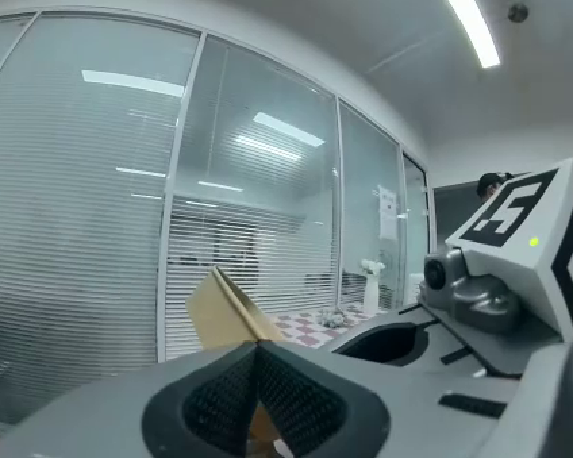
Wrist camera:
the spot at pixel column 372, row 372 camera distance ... 6.9 cm
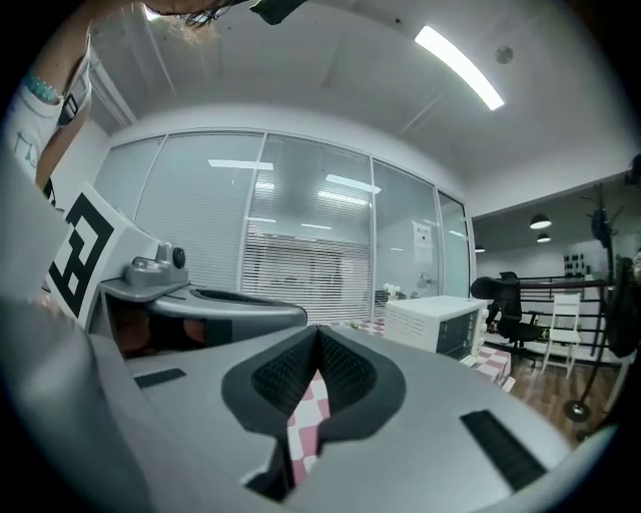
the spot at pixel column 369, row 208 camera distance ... 132.7 cm
